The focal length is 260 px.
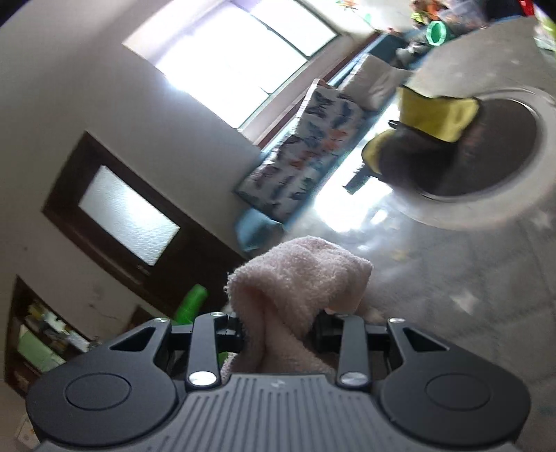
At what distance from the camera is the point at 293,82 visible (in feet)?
8.344

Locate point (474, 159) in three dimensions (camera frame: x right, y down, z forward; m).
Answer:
(0.265, -0.111, 0.262)

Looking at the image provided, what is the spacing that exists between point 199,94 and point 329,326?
307.9cm

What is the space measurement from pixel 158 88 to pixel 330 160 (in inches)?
60.76

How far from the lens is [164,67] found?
2.275 metres

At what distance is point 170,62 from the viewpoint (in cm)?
227.8

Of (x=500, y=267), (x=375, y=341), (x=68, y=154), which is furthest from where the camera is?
(x=68, y=154)

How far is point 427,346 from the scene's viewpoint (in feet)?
0.231

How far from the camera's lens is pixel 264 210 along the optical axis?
1.866 meters

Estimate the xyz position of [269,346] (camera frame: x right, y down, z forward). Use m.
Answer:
(-0.003, 0.042, 0.097)

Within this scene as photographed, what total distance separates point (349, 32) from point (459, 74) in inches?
121.03

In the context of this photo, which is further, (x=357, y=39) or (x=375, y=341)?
(x=357, y=39)

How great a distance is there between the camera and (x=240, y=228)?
1.651m

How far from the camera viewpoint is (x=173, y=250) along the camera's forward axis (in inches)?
90.80

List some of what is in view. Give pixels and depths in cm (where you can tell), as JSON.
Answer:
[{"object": "towel", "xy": [299, 277], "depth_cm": 10.8}, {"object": "green pump", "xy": [191, 305]}, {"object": "round glass turntable", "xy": [521, 194]}]

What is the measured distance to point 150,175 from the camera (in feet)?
6.236

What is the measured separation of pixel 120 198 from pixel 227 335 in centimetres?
257.7

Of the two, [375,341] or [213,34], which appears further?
[213,34]
